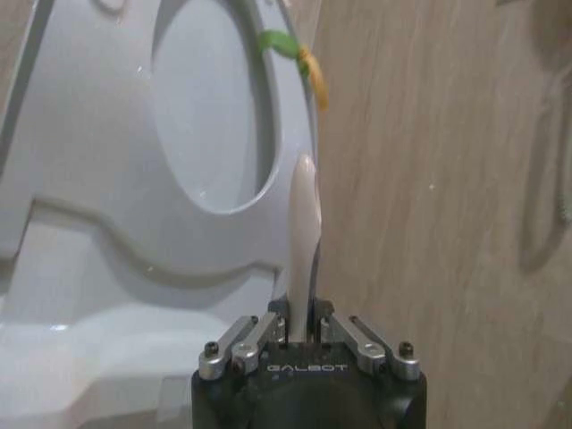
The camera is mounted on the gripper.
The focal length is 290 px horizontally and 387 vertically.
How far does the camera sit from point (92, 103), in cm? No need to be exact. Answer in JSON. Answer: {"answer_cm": 28}
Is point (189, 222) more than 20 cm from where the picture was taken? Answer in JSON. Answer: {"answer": true}
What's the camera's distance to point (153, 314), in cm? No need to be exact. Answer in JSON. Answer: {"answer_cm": 33}
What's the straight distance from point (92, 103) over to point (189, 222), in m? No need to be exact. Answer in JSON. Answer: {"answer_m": 0.13}
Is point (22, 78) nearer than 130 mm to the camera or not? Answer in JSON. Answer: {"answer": false}
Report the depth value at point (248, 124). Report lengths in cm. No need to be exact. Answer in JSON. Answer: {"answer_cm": 49}
